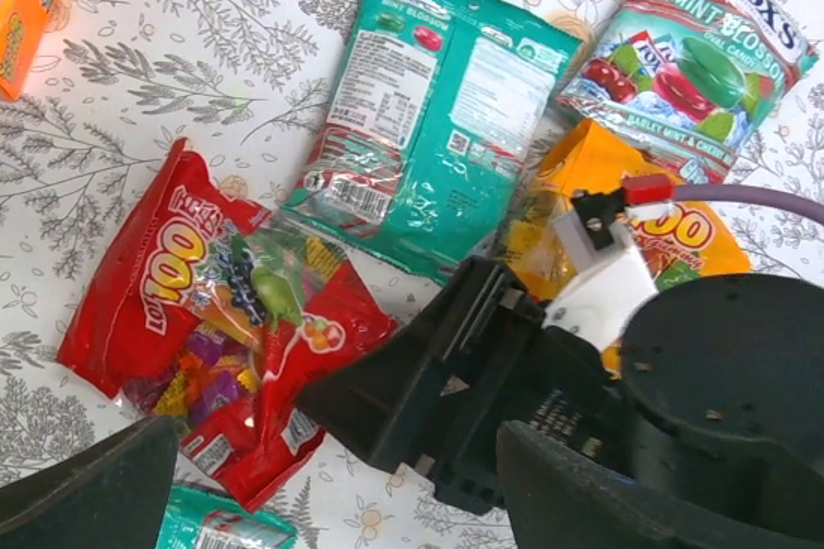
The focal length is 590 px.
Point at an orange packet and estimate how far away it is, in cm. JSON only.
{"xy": [686, 246], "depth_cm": 33.5}
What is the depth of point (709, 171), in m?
0.38
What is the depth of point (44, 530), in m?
0.09
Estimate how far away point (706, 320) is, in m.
0.16
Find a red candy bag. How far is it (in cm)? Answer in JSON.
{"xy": [209, 317], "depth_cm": 29.4}
